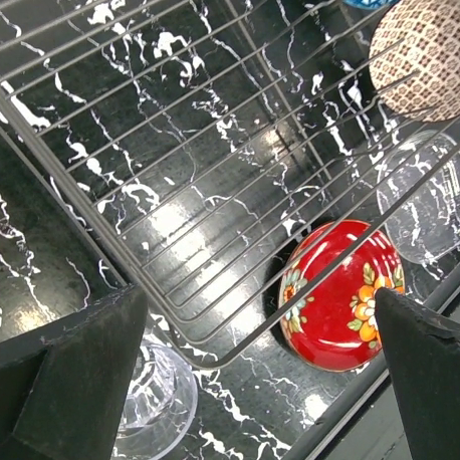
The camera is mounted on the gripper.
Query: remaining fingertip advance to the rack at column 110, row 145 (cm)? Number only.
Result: 18.4
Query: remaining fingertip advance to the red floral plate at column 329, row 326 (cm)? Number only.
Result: 12.0
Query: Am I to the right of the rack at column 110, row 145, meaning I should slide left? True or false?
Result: true
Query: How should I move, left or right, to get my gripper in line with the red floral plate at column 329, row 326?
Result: right
